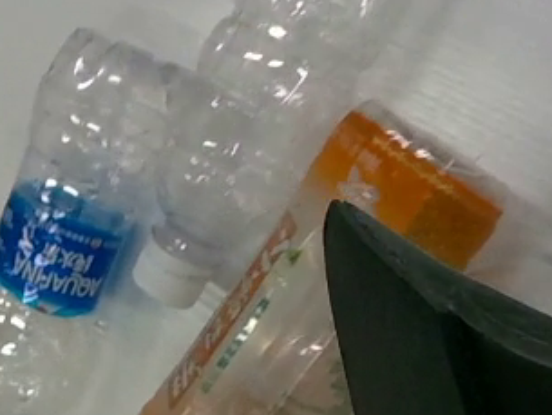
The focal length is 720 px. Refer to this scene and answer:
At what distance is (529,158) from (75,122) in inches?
7.06

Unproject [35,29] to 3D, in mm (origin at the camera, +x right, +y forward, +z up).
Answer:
(-132, 374, 97)

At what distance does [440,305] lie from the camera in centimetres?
9.5

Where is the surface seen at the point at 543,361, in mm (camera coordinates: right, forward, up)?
(26, 75, -15)

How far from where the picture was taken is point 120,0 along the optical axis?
0.351 m

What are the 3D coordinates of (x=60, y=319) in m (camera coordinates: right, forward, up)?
(-0.098, 0.321, -0.051)

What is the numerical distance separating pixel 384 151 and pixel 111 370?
0.596 feet

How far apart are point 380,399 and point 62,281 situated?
0.707 feet

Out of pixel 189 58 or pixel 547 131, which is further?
pixel 189 58

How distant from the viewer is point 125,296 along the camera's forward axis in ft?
1.112

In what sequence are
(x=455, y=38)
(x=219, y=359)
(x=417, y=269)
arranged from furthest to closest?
(x=455, y=38), (x=219, y=359), (x=417, y=269)

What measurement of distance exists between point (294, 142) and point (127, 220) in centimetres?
8.8

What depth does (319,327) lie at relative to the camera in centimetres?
24.1

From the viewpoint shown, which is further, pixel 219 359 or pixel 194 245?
pixel 194 245

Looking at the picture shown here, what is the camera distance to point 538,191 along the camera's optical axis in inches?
10.69

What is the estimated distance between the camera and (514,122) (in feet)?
0.903

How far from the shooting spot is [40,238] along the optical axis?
0.297 meters

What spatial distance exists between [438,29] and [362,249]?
0.621ft

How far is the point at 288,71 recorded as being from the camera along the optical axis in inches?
10.59

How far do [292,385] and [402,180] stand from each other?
0.253 feet

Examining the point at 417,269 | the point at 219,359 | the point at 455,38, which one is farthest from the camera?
the point at 455,38

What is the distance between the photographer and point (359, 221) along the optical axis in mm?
133
